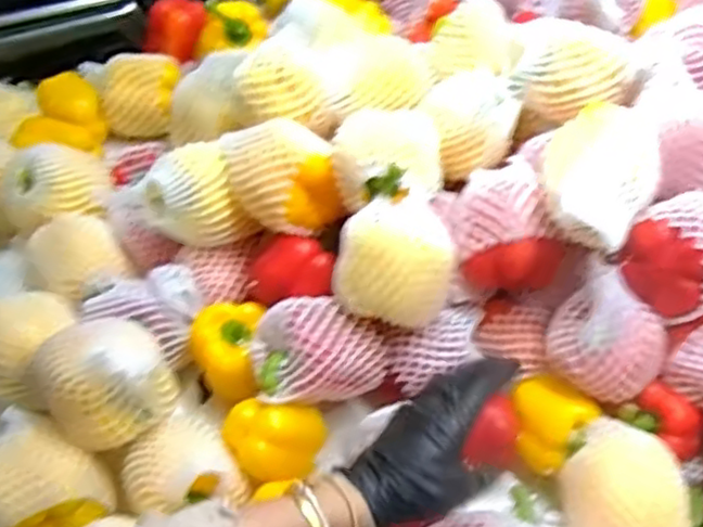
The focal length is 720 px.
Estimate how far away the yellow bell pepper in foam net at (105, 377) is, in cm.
59.9
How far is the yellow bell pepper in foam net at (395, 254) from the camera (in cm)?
61.5
